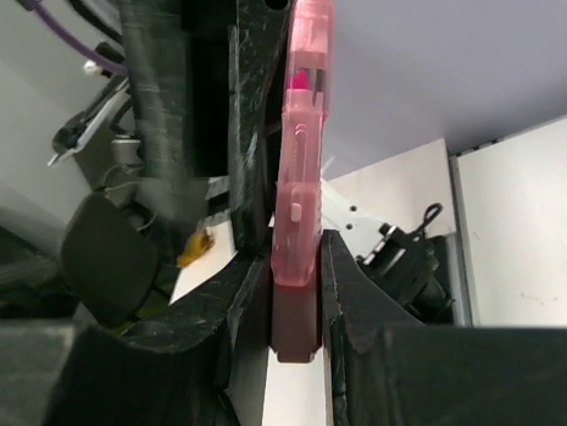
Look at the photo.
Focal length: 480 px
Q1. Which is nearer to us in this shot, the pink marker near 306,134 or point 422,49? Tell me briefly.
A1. Should be the pink marker near 306,134.

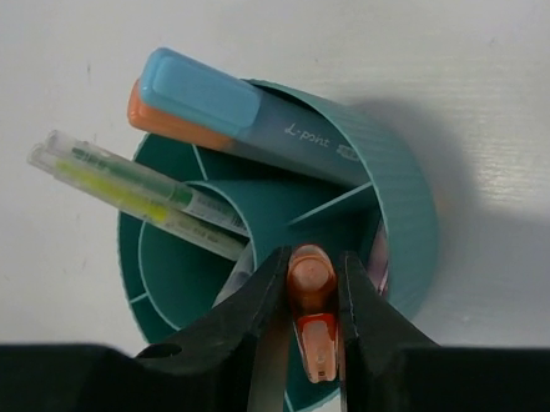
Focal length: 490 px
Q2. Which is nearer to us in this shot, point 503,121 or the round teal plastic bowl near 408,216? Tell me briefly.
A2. Should be the round teal plastic bowl near 408,216.

